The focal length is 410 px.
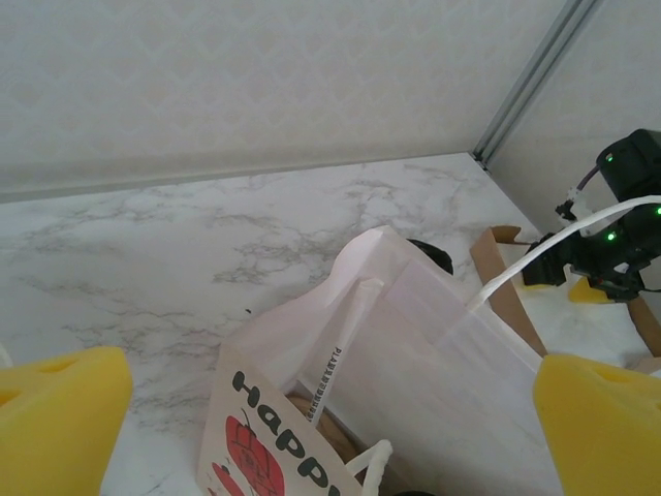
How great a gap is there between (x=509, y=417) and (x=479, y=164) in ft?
2.332

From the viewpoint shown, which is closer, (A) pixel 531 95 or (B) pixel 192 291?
(B) pixel 192 291

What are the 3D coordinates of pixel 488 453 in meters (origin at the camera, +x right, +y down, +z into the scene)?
(0.098, 0.127, 0.246)

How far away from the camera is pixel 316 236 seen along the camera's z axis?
562mm

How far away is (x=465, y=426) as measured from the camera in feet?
0.813

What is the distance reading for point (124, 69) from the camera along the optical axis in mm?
437

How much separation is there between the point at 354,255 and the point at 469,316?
0.219 ft

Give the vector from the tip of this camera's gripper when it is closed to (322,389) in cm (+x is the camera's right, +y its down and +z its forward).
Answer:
(-0.6, 7.7, 20.7)

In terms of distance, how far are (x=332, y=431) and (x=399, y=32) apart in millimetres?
501

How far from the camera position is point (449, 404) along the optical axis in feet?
0.811

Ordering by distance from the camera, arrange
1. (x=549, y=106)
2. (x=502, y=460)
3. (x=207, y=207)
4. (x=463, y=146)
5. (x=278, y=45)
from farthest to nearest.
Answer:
(x=463, y=146) > (x=549, y=106) > (x=207, y=207) > (x=278, y=45) > (x=502, y=460)

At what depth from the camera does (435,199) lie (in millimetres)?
683

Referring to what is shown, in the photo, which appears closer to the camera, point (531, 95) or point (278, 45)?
point (278, 45)

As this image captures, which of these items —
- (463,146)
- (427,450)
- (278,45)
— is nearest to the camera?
(427,450)

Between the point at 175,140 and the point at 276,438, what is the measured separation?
472 mm

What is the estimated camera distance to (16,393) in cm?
7.0

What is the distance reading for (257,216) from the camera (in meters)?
0.557

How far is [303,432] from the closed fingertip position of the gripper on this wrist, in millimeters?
61

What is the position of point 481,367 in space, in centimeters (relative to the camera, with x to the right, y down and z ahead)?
(8.2, 6.5, 21.6)

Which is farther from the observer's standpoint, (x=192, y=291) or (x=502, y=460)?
(x=192, y=291)

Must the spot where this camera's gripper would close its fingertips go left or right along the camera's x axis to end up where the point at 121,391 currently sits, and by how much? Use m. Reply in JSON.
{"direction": "left", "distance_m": 0.049}

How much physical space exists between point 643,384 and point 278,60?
1.696 ft

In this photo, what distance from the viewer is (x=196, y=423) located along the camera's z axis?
0.374 metres

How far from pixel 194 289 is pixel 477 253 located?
40.1cm

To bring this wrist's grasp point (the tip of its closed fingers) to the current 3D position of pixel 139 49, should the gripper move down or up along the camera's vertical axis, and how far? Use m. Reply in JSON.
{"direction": "up", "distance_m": 0.240}

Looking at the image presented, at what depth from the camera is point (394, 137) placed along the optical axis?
0.717m

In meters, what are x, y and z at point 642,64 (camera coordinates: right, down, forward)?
(0.463, -0.268, 0.591)
